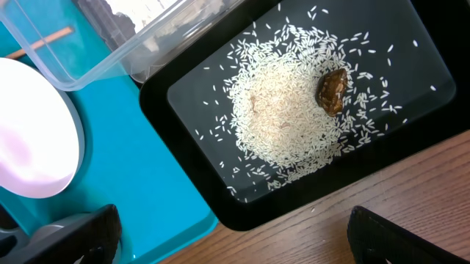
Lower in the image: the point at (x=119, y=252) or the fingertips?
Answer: the point at (x=119, y=252)
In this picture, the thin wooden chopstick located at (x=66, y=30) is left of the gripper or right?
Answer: left
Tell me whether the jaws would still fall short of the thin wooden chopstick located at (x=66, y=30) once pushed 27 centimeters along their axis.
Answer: no
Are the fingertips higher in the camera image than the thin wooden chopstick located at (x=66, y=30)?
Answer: no
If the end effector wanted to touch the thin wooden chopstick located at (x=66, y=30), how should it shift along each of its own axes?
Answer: left 15.6 centimeters; up 6.5 centimeters; forward 16.6 centimeters
